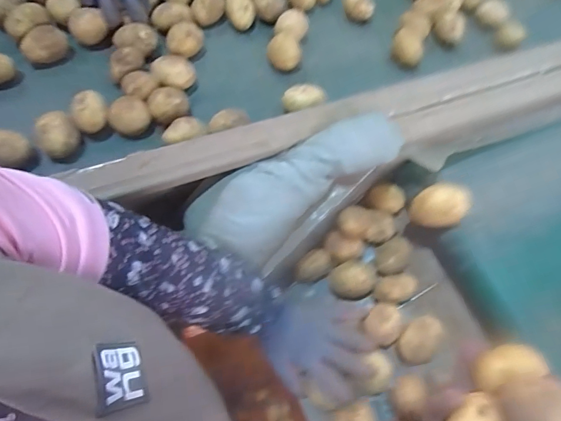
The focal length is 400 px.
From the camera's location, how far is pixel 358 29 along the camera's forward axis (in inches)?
28.13

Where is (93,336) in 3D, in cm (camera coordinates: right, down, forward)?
(-11.5, 7.7, 24.8)

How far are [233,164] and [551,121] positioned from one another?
51.1 centimetres

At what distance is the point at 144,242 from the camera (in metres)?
0.356

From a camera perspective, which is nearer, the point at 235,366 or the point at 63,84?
the point at 63,84

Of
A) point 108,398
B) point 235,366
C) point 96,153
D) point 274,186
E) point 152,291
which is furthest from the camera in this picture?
point 235,366

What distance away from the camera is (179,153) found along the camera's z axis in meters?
0.492

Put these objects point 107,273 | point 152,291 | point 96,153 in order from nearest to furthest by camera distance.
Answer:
point 107,273, point 152,291, point 96,153

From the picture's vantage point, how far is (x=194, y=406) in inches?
13.22

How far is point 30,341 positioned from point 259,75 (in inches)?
20.66

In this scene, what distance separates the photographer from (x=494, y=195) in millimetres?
570

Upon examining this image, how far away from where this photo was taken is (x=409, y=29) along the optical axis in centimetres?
65.8

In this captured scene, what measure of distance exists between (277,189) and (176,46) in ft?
1.005

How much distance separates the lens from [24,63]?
1.974 ft

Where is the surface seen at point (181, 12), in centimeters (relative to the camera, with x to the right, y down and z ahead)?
(-15.9, -31.8, 64.6)

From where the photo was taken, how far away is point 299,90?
58.0 centimetres

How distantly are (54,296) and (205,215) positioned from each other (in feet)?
0.907

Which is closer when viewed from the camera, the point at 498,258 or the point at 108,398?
the point at 108,398

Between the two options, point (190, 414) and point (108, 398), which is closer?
point (108, 398)

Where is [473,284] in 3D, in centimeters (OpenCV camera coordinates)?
(25.2, 9.6, 52.4)

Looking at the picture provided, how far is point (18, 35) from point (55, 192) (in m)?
0.446

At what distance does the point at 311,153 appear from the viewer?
1.663 feet

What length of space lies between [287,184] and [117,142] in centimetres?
25.1
